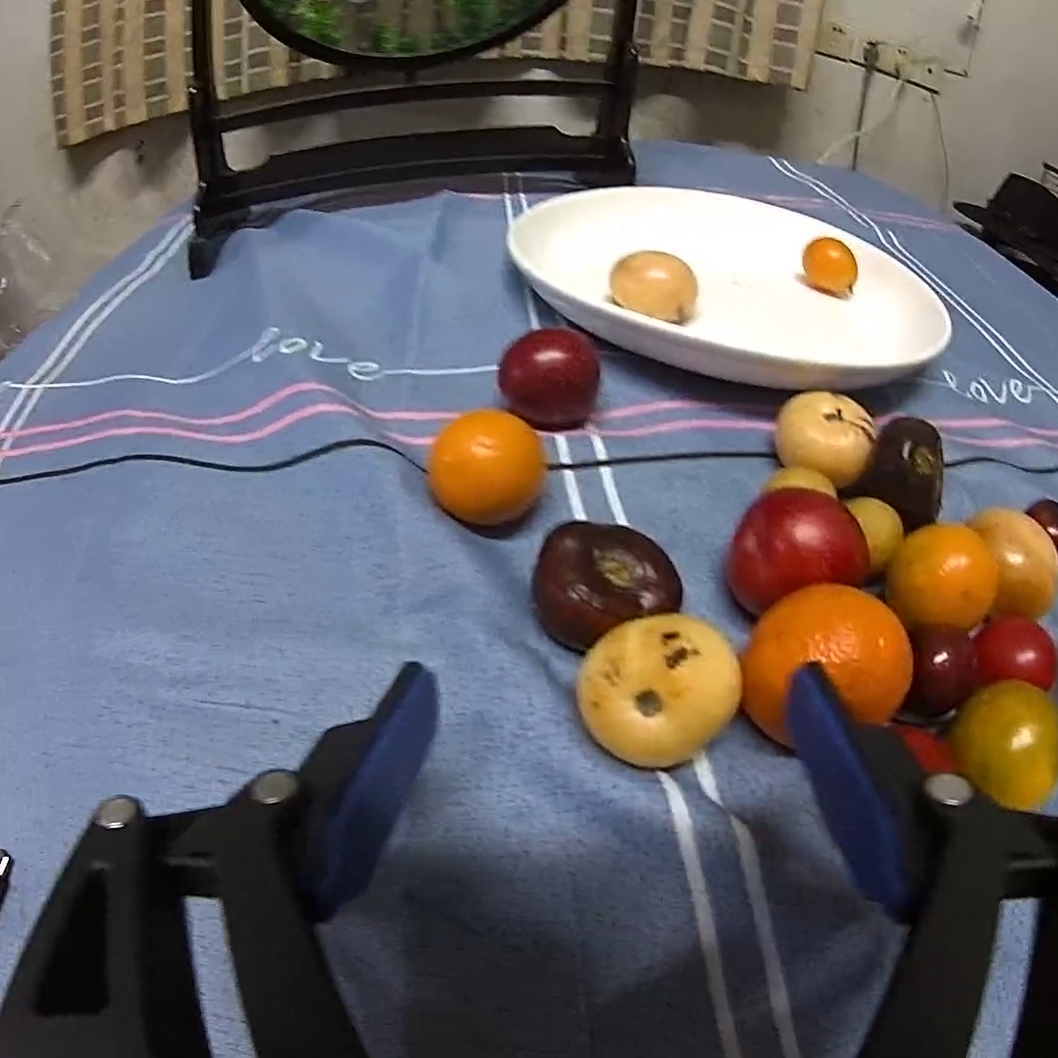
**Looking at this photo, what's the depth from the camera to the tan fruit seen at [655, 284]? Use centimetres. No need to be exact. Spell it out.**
twenty-seven centimetres

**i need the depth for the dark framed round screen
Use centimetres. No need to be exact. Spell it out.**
thirty-three centimetres

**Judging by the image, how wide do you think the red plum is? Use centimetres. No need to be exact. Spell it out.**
four centimetres

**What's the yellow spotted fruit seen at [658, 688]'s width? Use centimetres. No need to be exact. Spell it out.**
four centimetres

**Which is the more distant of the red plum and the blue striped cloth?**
the red plum

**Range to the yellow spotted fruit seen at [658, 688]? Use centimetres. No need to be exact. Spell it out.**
thirteen centimetres

